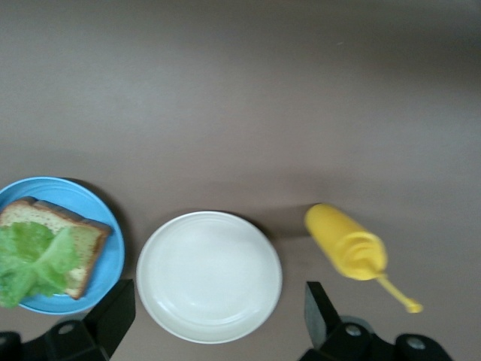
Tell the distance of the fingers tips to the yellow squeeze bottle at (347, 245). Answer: 16.5 cm in a straight line.
